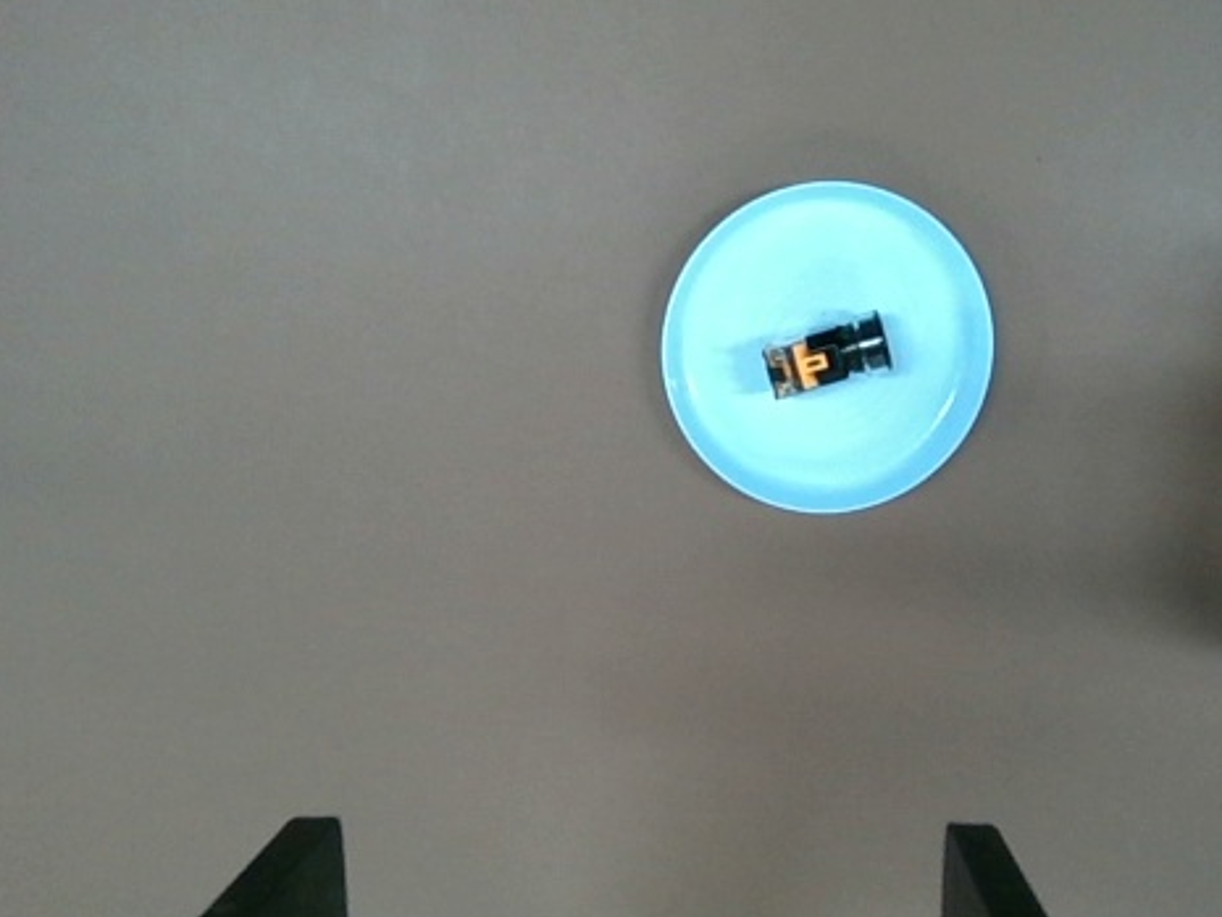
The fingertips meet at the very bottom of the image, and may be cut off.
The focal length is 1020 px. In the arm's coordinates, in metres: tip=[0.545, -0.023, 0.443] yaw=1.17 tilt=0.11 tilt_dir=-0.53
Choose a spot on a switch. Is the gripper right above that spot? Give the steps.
Switch: at (823, 358)
Going straight down, the gripper lands at: (699, 455)
Error right in the image: about 0.069 m
Error up in the image: about 0.057 m
Image right, in the arm's axes = (cos(yaw), sin(yaw)) = (cos(1.17), sin(1.17)) = (0.390, 0.921)
Image up, in the arm's axes = (-sin(yaw), cos(yaw)) = (-0.921, 0.390)
Move = error right * image right + error up * image up = 0.069 * (0.390, 0.921) + 0.057 * (-0.921, 0.390) = (-0.026, 0.086) m
Goal = tip + move = (0.545, -0.023) + (-0.026, 0.086) = (0.519, 0.063) m
Distance to move = sqrt((-0.026)^2 + 0.086^2) = 0.090 m
Lined up (within 0.02 m)? 0.090 >= 0.02, so no
